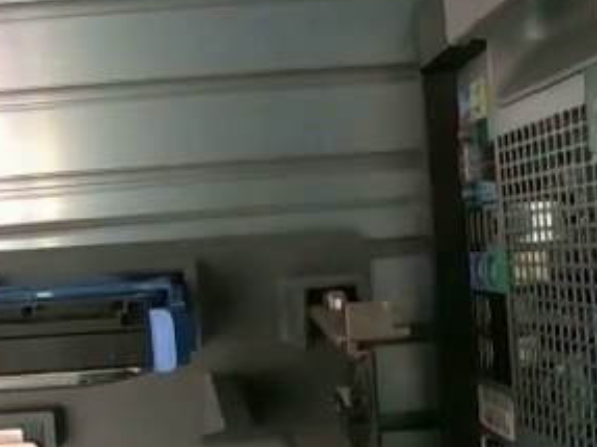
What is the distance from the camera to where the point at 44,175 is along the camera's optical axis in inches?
14.15

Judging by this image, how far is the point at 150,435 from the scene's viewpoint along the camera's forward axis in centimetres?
35.4

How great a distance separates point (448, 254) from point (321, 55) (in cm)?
10.6

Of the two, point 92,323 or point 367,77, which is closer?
point 92,323

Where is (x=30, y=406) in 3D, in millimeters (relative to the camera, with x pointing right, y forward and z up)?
(-118, 347, -81)

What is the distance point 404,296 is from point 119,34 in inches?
6.89

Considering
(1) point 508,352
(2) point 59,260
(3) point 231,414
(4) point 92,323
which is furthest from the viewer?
(2) point 59,260

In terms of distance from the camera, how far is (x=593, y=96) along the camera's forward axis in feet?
0.80

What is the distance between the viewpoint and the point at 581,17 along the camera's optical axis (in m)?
0.25

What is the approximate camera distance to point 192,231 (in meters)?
0.37

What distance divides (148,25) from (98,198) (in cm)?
8.1

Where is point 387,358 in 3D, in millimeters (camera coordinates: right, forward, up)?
(40, 378, -62)

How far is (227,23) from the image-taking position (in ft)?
1.22

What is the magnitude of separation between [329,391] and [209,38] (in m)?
0.17

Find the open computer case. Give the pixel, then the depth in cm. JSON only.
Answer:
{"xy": [577, 233], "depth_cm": 27.0}

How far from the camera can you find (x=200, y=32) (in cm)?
37.1

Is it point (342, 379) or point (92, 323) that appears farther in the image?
point (342, 379)

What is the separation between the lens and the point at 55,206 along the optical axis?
0.36m
